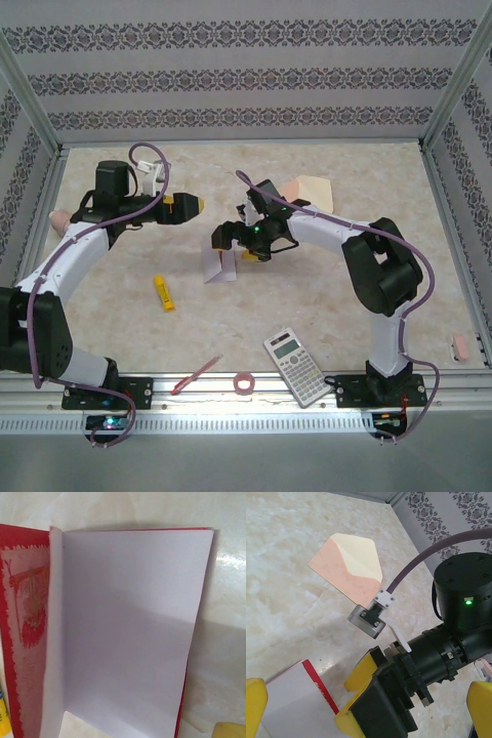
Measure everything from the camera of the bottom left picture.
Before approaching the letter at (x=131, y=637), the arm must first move 1 in to the right and 1 in up.
